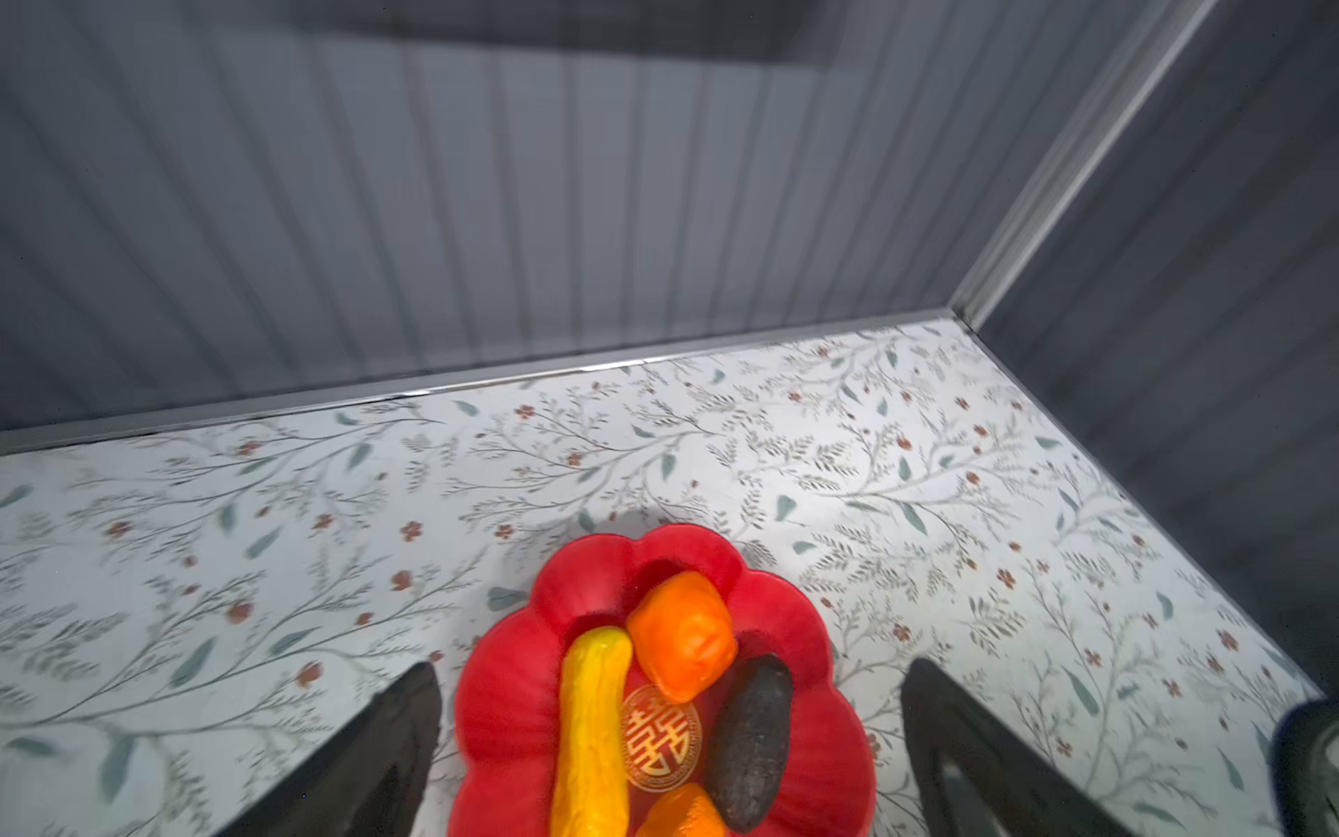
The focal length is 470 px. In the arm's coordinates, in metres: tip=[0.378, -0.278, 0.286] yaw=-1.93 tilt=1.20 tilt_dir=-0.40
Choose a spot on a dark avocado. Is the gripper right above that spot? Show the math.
Dark avocado: at (750, 736)
Where the gripper would land: (617, 806)
Gap right in the image ≈ 0.078 m
Gap up in the image ≈ 0.031 m
Image right, in the arm's axes = (cos(yaw), sin(yaw)) = (cos(-1.93), sin(-1.93)) = (-0.352, -0.936)
Image up, in the arm's axes = (-sin(yaw), cos(yaw)) = (0.936, -0.352)
Move = gap right × image right + gap up × image up = 0.078 × (-0.352, -0.936) + 0.031 × (0.936, -0.352) = (0.002, -0.084) m
New position = tip + move = (0.378, -0.278) + (0.002, -0.084) = (0.380, -0.362) m
Distance to move = √(0.002² + (-0.084)²) = 0.084 m
Lined up (within 0.02 m)? 0.084 ≥ 0.02, so no
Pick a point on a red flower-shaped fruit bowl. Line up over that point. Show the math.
Red flower-shaped fruit bowl: at (593, 582)
Where the gripper would land: (617, 806)
Gap right in the image ≈ -0.027 m
Gap up in the image ≈ 0.125 m
Image right, in the arm's axes = (cos(yaw), sin(yaw)) = (cos(-1.93), sin(-1.93)) = (-0.352, -0.936)
Image up, in the arm's axes = (-sin(yaw), cos(yaw)) = (0.936, -0.352)
Move = gap right × image right + gap up × image up = -0.027 × (-0.352, -0.936) + 0.125 × (0.936, -0.352) = (0.127, -0.019) m
New position = tip + move = (0.378, -0.278) + (0.127, -0.019) = (0.505, -0.297) m
Distance to move = √(0.127² + (-0.019)²) = 0.128 m
Lined up already (within 0.02 m)? 0.128 ≥ 0.02, so no
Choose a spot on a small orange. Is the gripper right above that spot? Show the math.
Small orange: at (681, 629)
Where the gripper would land: (617, 806)
Gap right in the image ≈ 0.034 m
Gap up in the image ≈ 0.083 m
Image right, in the arm's axes = (cos(yaw), sin(yaw)) = (cos(-1.93), sin(-1.93)) = (-0.352, -0.936)
Image up, in the arm's axes = (-sin(yaw), cos(yaw)) = (0.936, -0.352)
Move = gap right × image right + gap up × image up = 0.034 × (-0.352, -0.936) + 0.083 × (0.936, -0.352) = (0.066, -0.061) m
New position = tip + move = (0.378, -0.278) + (0.066, -0.061) = (0.444, -0.339) m
Distance to move = √(0.066² + (-0.061)²) = 0.090 m
Lined up (within 0.02 m)? 0.090 ≥ 0.02, so no
